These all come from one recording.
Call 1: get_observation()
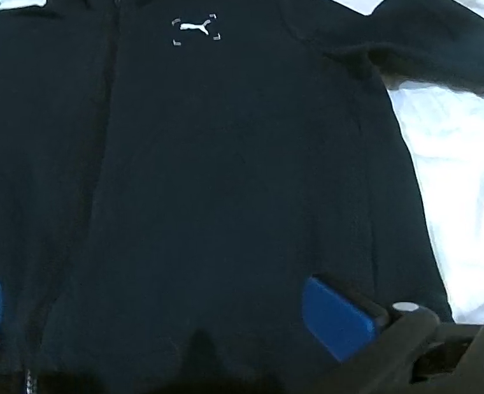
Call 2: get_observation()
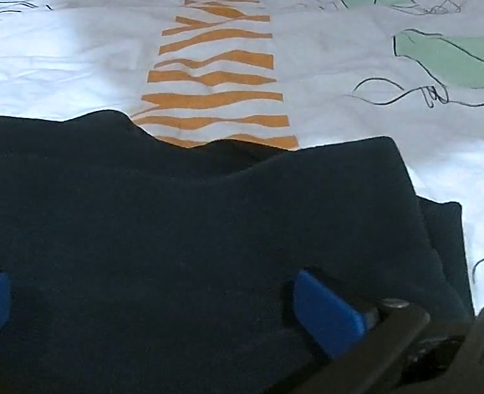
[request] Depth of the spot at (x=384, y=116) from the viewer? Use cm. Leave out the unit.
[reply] 28.2
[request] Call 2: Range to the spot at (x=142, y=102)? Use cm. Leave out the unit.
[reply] 30.3
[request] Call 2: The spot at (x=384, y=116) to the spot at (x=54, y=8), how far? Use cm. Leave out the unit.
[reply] 43.8
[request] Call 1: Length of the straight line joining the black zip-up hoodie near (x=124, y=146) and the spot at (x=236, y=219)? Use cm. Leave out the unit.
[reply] 10.5
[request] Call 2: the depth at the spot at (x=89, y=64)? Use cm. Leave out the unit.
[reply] 36.7
